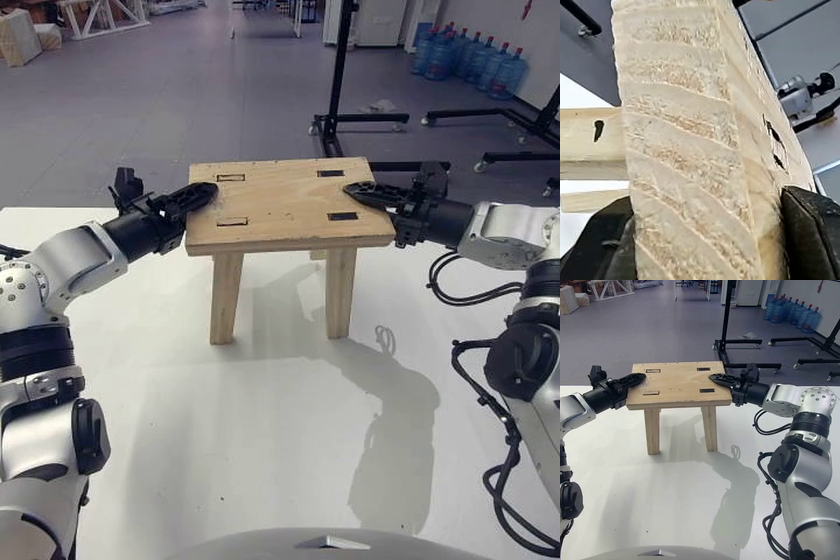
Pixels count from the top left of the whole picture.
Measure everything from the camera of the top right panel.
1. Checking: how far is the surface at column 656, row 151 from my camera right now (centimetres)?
It's roughly 8.0 centimetres from the lens.
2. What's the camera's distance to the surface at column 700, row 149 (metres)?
The depth is 0.077 metres.
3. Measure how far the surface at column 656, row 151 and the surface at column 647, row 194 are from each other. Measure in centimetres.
I get 1.1 centimetres.
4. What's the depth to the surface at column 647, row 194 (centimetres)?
That's 7.6 centimetres.
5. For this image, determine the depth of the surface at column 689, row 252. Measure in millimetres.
Around 67 millimetres.
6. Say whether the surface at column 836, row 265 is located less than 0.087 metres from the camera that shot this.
Yes.
